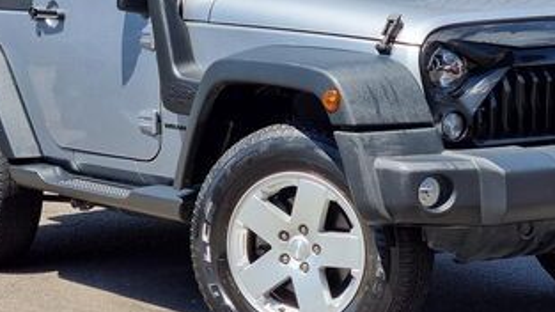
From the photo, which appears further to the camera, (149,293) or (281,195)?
(149,293)

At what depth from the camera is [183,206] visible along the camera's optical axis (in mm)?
6834

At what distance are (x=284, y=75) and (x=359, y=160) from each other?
501 millimetres

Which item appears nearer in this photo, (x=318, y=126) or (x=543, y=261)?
(x=318, y=126)

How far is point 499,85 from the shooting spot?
612 cm

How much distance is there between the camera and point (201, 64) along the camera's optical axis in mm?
6930

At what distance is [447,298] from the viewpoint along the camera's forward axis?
300 inches

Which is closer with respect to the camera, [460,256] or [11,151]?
[460,256]

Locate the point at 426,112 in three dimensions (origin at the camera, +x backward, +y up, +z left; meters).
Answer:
(-5.93, 0.15, -0.51)

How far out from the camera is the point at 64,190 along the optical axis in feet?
24.9

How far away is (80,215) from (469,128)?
179 inches

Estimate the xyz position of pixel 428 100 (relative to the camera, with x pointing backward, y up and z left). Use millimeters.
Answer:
(-6000, 193, -520)

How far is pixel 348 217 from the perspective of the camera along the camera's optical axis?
20.1ft

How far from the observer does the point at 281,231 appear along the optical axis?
630 centimetres

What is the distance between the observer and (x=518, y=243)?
19.8 ft

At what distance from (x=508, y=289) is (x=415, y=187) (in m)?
2.22

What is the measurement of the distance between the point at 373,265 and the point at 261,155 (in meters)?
0.62

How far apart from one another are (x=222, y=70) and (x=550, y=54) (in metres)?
1.21

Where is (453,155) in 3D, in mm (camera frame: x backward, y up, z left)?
(-5870, 3, -593)

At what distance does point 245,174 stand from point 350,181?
1.96 feet

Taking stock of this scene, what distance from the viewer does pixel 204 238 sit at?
649cm
